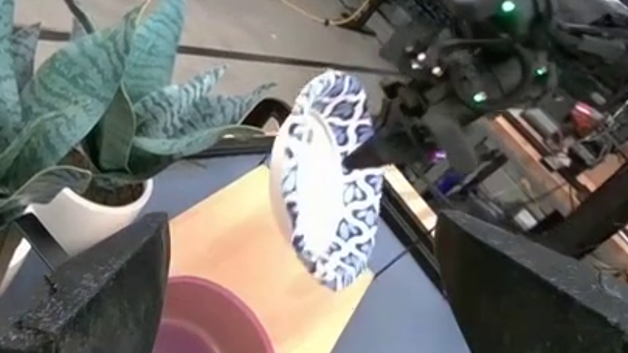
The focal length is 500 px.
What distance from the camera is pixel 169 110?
15.60 inches

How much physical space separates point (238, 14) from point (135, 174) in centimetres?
363.4

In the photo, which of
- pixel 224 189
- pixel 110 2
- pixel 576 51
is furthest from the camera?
pixel 110 2

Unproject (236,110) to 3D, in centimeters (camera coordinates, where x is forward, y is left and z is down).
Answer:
(43.0, 6.8, -5.7)

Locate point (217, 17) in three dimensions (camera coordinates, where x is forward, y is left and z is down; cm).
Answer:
(351.7, 69.8, -114.8)

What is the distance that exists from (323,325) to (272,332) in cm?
7.3

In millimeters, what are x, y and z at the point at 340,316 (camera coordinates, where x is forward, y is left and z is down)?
(570, -27, 154)

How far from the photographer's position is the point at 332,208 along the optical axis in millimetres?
490

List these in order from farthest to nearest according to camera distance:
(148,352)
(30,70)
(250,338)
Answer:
1. (250,338)
2. (30,70)
3. (148,352)

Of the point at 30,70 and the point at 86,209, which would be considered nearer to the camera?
the point at 30,70

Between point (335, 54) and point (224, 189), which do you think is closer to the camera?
point (224, 189)

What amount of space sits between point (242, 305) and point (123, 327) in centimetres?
31.9

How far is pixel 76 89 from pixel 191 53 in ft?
9.244

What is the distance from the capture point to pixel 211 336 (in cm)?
38.8

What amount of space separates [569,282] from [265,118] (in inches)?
31.68

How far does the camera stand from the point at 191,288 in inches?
14.73

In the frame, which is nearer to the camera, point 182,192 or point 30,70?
point 30,70

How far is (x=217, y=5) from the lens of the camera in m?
3.686

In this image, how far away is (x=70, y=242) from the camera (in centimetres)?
40.2

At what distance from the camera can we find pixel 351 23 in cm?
530.7

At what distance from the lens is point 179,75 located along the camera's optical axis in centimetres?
271.0

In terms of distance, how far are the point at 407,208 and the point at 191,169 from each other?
472 millimetres

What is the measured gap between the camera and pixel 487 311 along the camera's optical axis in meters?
0.092
